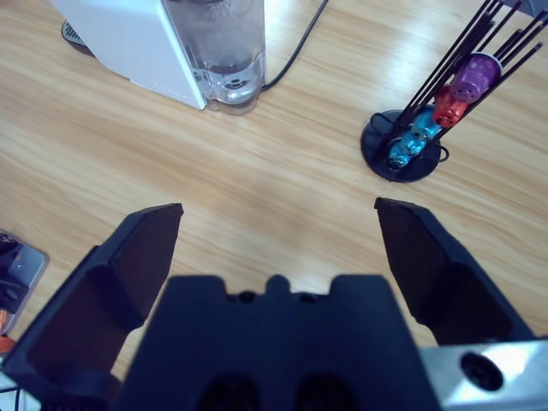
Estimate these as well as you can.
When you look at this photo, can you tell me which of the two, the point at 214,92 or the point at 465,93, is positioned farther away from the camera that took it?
The point at 214,92.

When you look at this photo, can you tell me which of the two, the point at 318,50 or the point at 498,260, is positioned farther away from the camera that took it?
The point at 318,50.

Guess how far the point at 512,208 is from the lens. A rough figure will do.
348 millimetres.

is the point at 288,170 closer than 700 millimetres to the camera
Yes.

